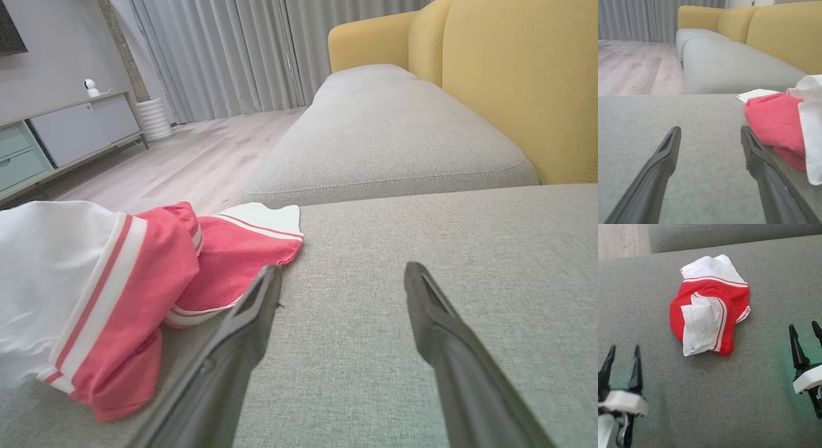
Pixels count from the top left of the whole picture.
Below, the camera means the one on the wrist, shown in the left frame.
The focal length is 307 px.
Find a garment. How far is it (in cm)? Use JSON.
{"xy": [94, 292], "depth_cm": 16.9}
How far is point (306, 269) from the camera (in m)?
0.26
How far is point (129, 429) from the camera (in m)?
0.16
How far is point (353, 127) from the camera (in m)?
0.70
